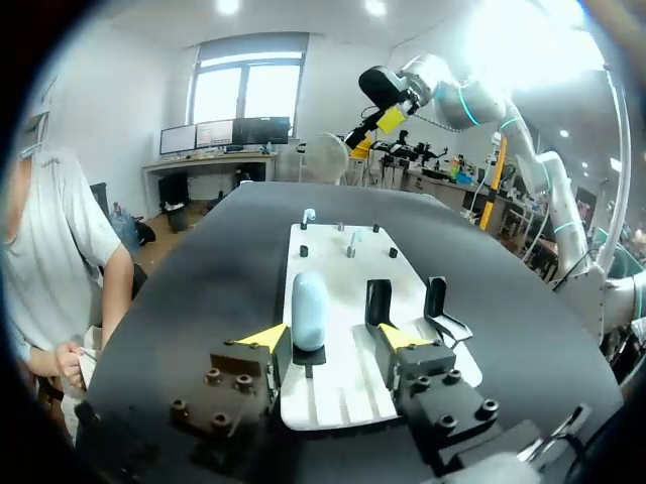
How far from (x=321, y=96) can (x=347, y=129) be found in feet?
1.90

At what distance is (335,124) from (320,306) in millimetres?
2811

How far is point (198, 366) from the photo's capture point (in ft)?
0.39

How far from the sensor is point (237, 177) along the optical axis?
6.213 feet

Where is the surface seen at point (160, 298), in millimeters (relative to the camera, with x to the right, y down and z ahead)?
(-186, 57, 169)

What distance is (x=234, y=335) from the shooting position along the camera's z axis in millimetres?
155

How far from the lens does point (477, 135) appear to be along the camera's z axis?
242.3cm

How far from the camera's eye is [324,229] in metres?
0.34

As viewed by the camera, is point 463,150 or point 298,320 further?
point 463,150

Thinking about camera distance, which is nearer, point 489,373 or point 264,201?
point 489,373

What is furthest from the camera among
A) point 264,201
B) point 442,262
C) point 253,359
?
point 264,201

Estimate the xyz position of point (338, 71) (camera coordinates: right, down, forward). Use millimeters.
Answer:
(78, -2287, 2065)

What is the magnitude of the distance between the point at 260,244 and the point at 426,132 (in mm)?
3013

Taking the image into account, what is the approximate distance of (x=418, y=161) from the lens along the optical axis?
67.31 inches

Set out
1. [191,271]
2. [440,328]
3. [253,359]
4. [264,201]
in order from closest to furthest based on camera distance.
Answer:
[253,359], [440,328], [191,271], [264,201]

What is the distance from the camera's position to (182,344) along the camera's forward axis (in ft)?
0.43

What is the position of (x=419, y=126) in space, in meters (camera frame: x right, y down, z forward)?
(1.185, -1.642, 2.394)

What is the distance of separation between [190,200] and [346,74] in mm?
2719

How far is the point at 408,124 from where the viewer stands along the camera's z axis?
2384mm

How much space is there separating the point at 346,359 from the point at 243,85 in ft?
10.33

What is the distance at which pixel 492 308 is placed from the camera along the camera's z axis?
0.20 metres

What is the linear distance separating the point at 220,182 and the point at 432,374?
290.0cm

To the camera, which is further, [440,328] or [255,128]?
[255,128]
